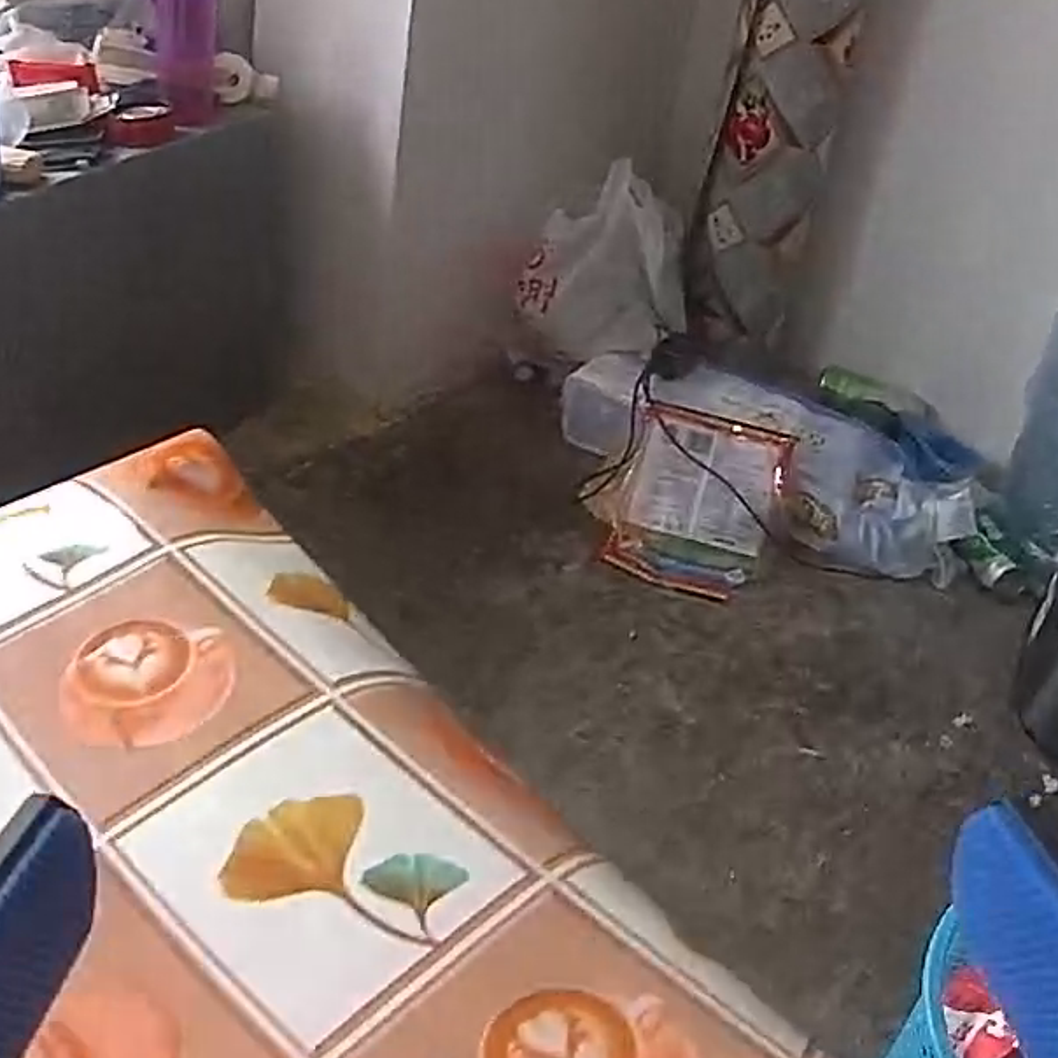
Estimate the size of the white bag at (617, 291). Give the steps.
True span ≈ 21.0 cm
Endpoints: (554, 214), (656, 339)
Span in the image = √((656 - 554)² + (339 - 214)²) = 161 px
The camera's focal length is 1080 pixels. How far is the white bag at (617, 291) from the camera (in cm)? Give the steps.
Depth = focal length · true span / span in the image = 1080 · 21.0 / 161 = 140.9 cm
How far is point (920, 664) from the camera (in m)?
1.120
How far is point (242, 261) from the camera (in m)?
1.195
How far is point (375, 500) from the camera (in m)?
1.230
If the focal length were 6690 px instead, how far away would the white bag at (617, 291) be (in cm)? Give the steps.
Depth = focal length · true span / span in the image = 6690 · 21.0 / 161 = 872.6 cm
